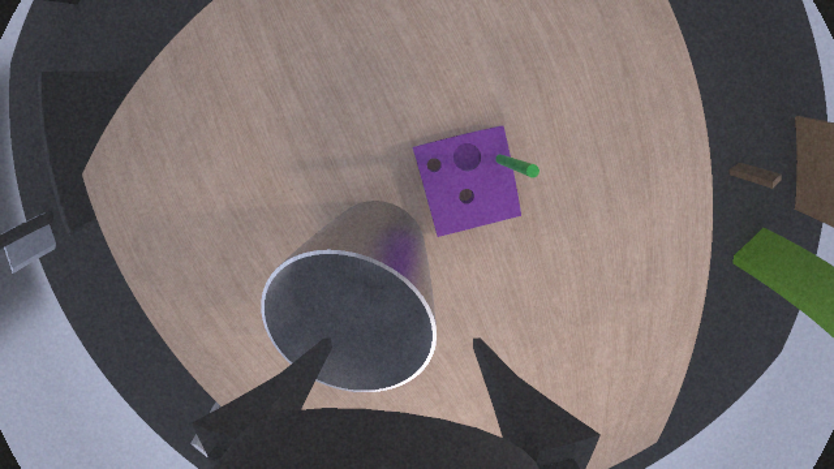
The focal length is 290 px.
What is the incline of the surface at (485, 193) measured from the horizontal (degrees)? About 0 deg.
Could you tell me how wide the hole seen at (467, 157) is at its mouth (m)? About 0.021 m.
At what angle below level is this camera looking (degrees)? About 70 deg.
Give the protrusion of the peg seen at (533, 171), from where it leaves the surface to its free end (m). About 0.070 m.
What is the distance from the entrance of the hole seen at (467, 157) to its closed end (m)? About 0.008 m.
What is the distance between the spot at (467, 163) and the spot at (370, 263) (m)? About 0.119 m.
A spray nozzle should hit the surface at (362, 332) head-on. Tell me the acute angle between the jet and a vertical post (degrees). About 87 deg.
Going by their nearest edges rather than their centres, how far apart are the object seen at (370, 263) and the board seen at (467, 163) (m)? About 0.011 m.
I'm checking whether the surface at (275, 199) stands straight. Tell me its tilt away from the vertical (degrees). About 90 deg.
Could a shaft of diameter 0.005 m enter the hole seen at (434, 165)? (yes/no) Yes.
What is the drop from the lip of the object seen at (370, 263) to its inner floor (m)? About 0.114 m.
